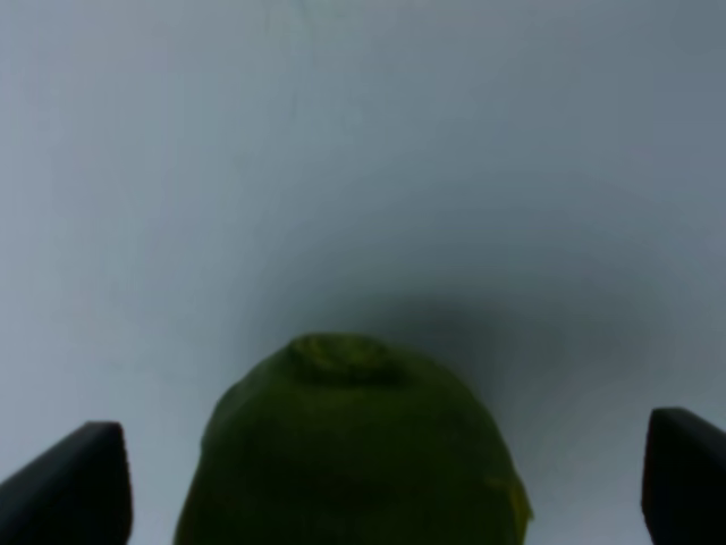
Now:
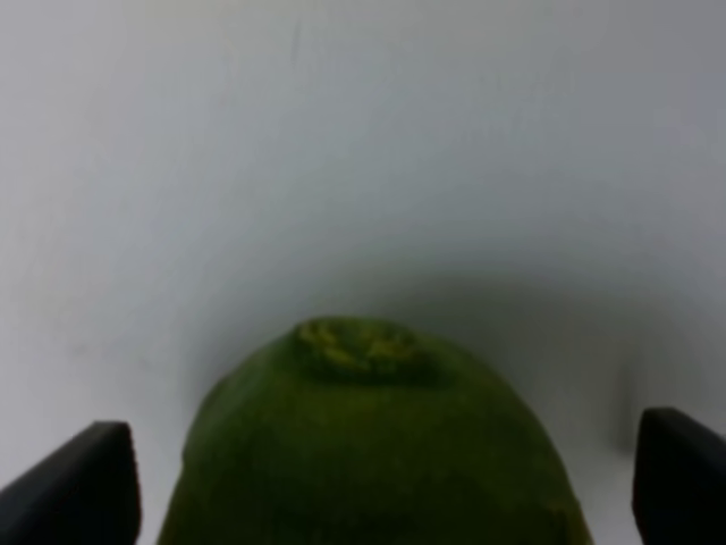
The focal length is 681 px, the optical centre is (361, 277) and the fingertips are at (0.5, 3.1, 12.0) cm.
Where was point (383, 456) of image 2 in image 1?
[356, 442]
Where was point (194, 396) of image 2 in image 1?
[214, 397]
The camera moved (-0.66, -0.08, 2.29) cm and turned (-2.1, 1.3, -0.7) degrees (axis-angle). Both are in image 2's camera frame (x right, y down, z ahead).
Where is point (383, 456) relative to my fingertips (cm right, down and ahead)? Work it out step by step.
Same point in image 1: (356, 442)
Lens distortion: small
Without the rotation = (356, 442) rotated by (2.1, -1.3, 0.7) degrees = (339, 416)
Shift in x = 339 - 383 = -44 px
Pixels from centre = 339 - 361 = -22 px
Depth = (focal length * move right - pixels from centre * move ahead) / shift = (681 * (-0.66) - (-22) * 2.29) / (-44) = (-449.46 - (-50.38)) / (-44) = -399.08 / (-44) = 9.1 cm
Right of the camera = (x - centre x) * depth / focal length = (383 - 361) * 9.1 / 681 = 0.3 cm
Down from the camera = (y - centre y) * depth / focal length = (456 - 277) * 9.1 / 681 = 2.4 cm
Offset = (right, down, depth) - fingertips = (0.3, 2.4, 9.1) - (0.5, 3.1, 12.0) = (-0.2, -0.7, -2.9) cm
Between the fingers? maybe
